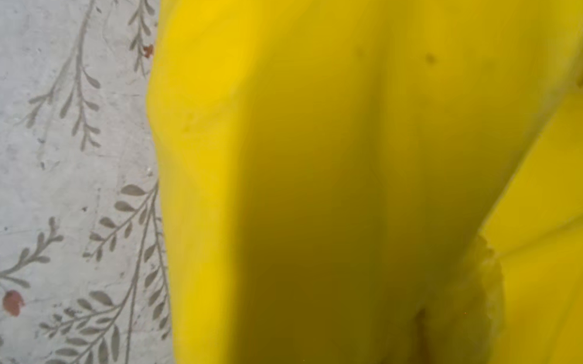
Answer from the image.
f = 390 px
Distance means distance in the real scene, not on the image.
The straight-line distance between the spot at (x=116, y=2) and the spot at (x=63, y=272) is 83 mm.
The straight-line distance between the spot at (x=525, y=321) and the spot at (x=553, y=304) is 11 mm.
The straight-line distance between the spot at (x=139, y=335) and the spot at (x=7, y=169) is 64 mm.
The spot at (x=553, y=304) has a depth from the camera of 132 mm.
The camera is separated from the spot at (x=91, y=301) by 123 mm.
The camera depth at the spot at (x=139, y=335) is 128 mm.
